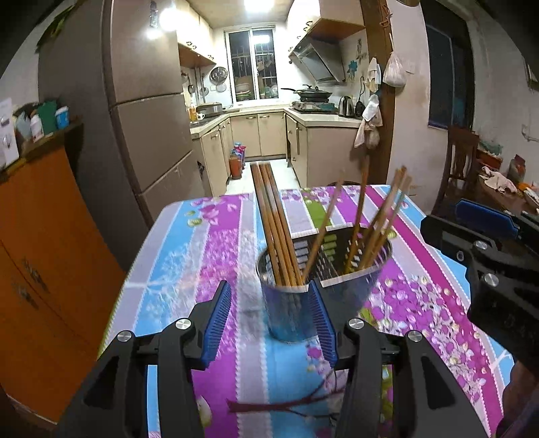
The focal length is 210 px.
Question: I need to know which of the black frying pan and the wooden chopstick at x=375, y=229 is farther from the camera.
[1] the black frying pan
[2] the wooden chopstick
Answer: [1]

